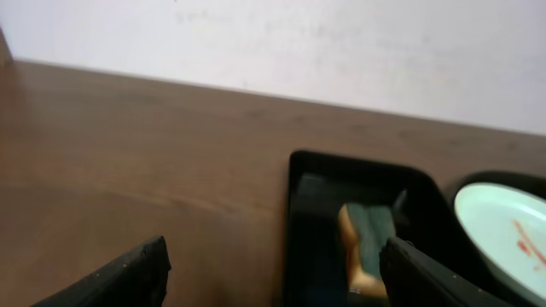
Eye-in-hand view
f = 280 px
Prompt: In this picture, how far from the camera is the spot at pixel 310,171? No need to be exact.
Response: roughly 37 centimeters

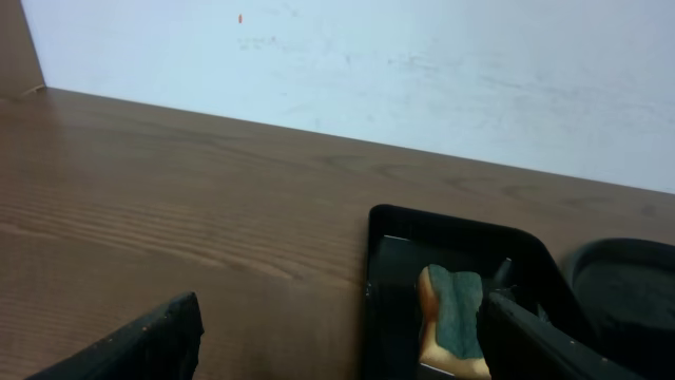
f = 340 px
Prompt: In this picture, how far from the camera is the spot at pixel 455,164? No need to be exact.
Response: roughly 58 centimeters

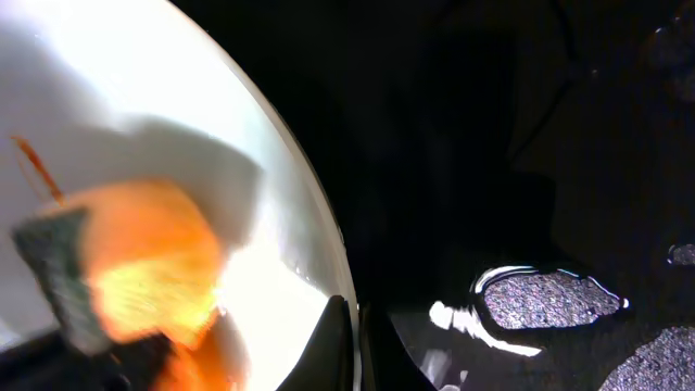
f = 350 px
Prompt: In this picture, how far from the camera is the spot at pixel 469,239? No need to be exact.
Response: roughly 9 centimeters

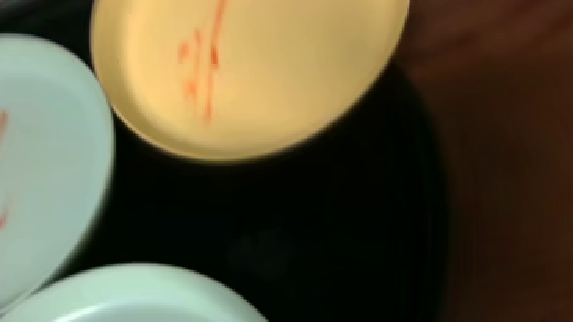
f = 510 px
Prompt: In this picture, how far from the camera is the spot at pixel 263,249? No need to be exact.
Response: roughly 25 centimeters

